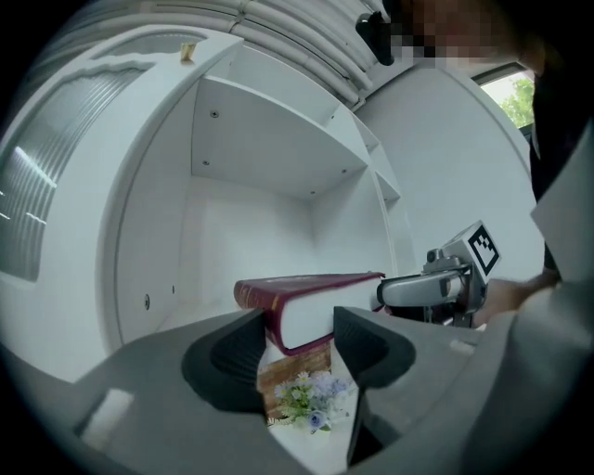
Give me the depth of the spot at (412, 266). Measure in millimeters. A rough figure will do. Answer: 436
The spot at (262, 234) is how far from the spot at (382, 155) (millimeters)? A rough figure will do. Answer: 645
Using depth, how far is the spot at (260, 198) from the spot at (337, 309) (millimeters)? A rough figure will do. Answer: 358
